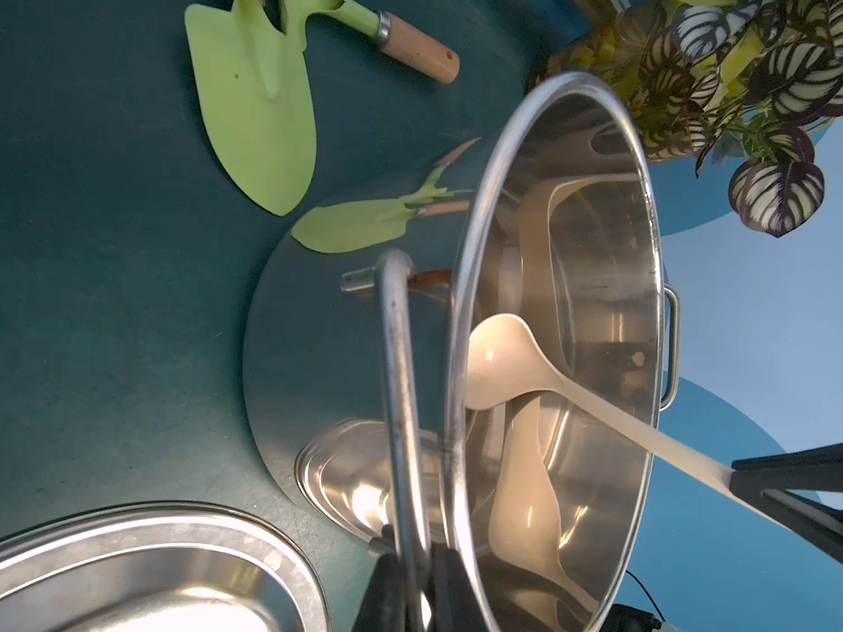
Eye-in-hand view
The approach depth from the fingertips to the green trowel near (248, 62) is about 19 cm.
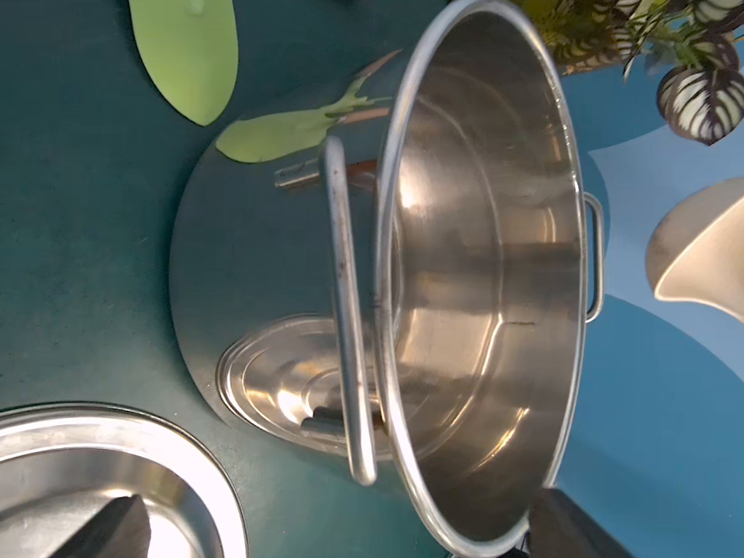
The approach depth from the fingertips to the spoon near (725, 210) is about 17 cm.
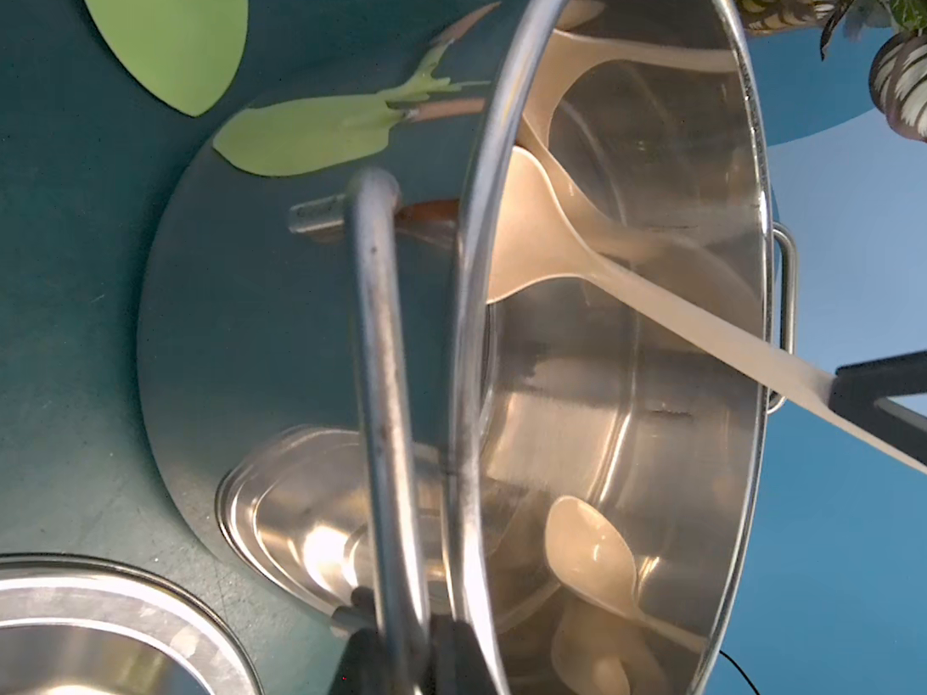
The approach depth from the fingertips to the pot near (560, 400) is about 20 cm.
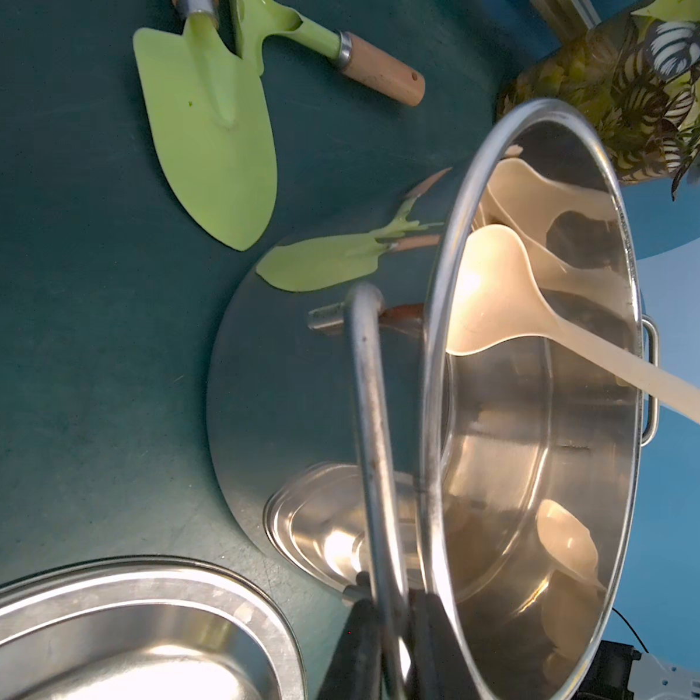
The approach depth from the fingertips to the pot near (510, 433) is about 20 cm.
